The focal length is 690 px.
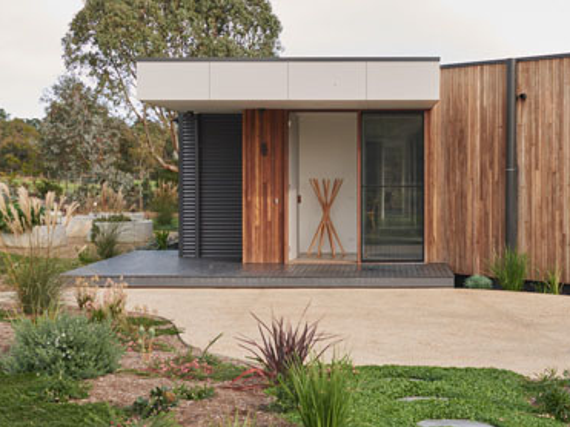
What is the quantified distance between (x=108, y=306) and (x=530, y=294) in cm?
500

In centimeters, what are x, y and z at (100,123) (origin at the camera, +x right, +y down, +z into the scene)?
(-565, -282, 2242)

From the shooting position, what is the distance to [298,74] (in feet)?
29.3

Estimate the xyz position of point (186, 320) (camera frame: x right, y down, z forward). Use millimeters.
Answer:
(-917, 1011, 6892)

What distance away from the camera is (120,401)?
4.14m

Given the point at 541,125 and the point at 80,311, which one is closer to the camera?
the point at 80,311

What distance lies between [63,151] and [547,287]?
59.1ft

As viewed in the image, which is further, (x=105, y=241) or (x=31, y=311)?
(x=105, y=241)

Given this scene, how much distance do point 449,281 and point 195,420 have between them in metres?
5.64

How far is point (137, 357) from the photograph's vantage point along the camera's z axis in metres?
5.27

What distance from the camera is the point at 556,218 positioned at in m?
8.90

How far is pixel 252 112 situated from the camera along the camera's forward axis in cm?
1029

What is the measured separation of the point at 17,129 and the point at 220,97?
4170 cm

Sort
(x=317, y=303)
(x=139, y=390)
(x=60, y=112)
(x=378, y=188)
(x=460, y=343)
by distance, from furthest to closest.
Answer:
(x=60, y=112), (x=378, y=188), (x=317, y=303), (x=460, y=343), (x=139, y=390)

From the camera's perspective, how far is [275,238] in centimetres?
1036

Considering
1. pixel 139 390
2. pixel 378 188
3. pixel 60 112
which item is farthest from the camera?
pixel 60 112

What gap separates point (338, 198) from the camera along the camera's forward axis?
1120 centimetres

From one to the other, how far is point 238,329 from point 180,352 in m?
1.16

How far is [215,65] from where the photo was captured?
9.01 metres

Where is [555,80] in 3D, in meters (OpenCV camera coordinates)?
(3.60, -1.77, 8.82)

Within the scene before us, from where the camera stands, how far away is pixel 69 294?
26.5 feet

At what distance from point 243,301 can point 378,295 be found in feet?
5.27

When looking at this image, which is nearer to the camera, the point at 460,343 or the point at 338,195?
the point at 460,343
